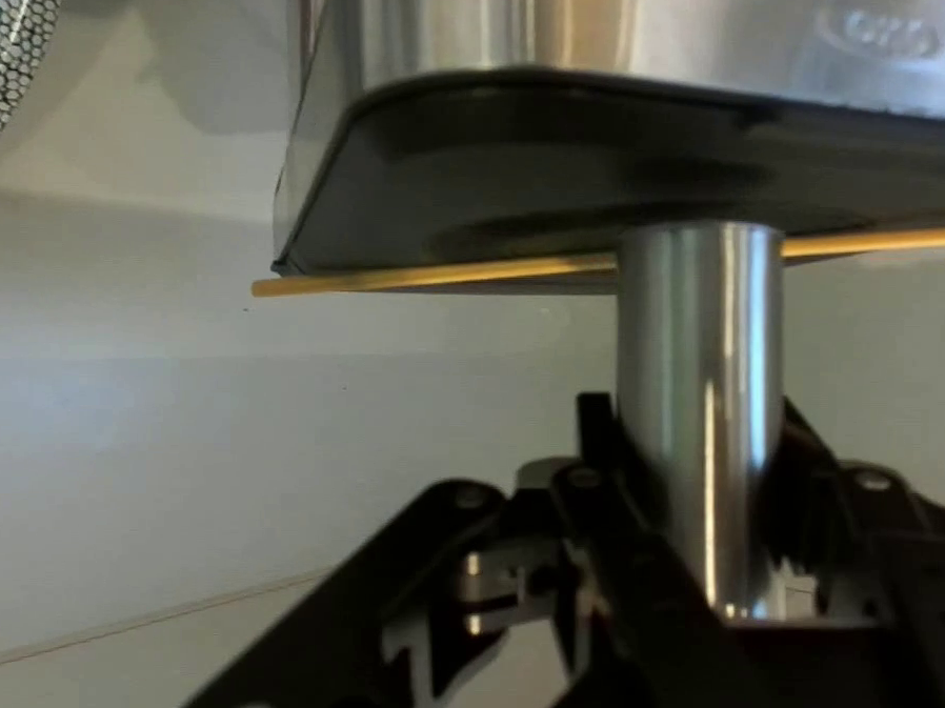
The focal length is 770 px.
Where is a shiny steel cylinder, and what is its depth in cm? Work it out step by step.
Position in the image: (699, 269)
Edges: (622, 420), (780, 420)
Apparent size = 780 − 622 = 158 px
True size ≈ 2.9 cm
Depth = focal length × true size / apparent size = 770 × 2.9 / 158 = 14.1 cm
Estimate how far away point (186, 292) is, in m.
0.481
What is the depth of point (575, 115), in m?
0.114
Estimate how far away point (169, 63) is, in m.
0.473
